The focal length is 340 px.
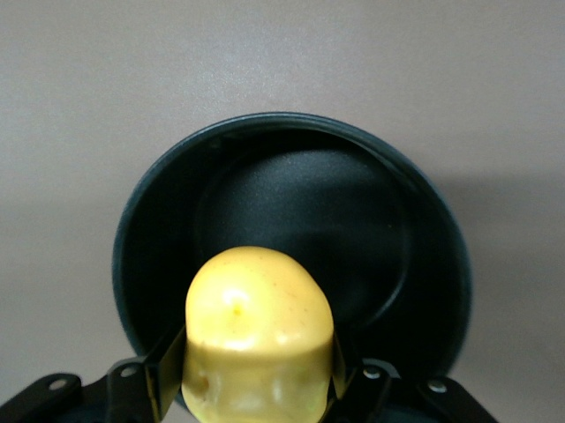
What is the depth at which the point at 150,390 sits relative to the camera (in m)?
0.109

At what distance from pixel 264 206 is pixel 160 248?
7.2 centimetres

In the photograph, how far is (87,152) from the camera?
248mm

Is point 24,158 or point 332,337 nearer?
point 332,337

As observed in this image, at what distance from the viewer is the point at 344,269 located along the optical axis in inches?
9.19

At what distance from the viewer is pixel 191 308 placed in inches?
5.62

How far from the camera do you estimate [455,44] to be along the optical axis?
0.661ft

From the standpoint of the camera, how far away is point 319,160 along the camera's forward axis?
0.222 metres

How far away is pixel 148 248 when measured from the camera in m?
0.200

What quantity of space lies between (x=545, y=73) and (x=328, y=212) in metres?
0.151

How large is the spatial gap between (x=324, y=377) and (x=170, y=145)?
18.0 centimetres

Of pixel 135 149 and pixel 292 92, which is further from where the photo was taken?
pixel 135 149

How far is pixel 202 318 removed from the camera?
138 mm

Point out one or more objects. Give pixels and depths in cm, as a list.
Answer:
- potato (255, 335): 13.1 cm

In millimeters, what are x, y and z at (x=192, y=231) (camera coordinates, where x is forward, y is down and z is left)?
(238, 13, 64)

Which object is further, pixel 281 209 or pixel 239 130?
pixel 281 209

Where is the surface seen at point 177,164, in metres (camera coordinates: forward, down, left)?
(0.170, -0.024, 0.053)

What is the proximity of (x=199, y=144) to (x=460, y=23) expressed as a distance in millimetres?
169
